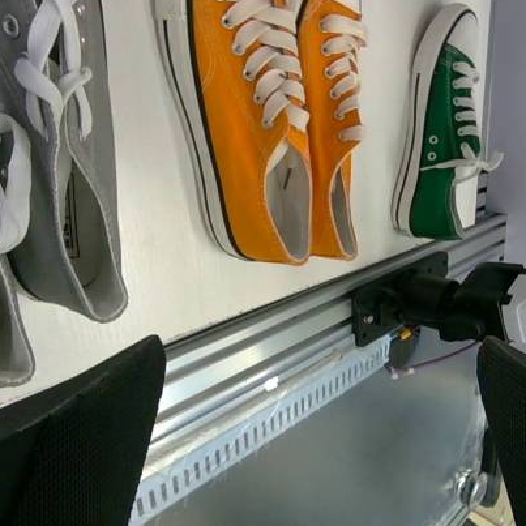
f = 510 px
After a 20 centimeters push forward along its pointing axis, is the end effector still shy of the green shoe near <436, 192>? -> Yes.
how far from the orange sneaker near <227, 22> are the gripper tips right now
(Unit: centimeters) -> 27 centimeters.
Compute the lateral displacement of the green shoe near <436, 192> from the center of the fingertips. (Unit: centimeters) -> 12 centimeters to the right.
